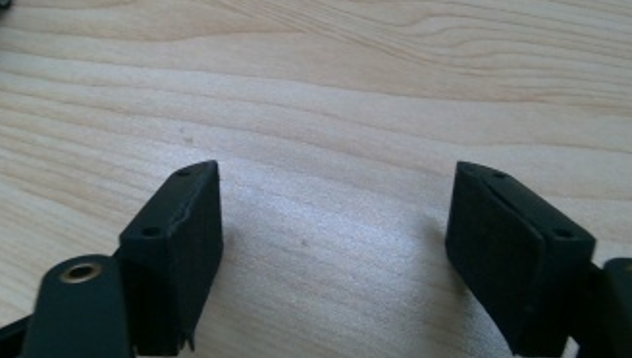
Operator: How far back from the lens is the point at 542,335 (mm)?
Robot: ~71 mm
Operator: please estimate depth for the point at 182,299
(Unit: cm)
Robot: ~6.8 cm
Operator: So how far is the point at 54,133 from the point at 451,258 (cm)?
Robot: ~11.7 cm
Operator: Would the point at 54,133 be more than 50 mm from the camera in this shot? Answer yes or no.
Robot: Yes
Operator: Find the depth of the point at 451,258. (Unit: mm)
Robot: ~105 mm
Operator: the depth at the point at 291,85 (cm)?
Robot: ~13.3 cm
